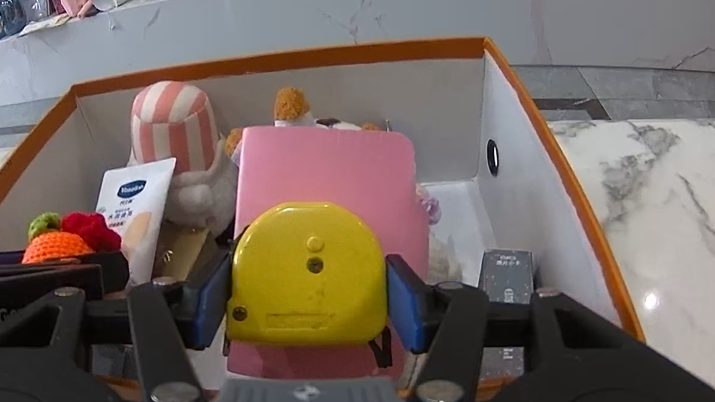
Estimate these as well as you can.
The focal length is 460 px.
width of the yellow tape measure in scene - 4.1 centimetres
farther one between the small dark box and the yellow tape measure - the small dark box
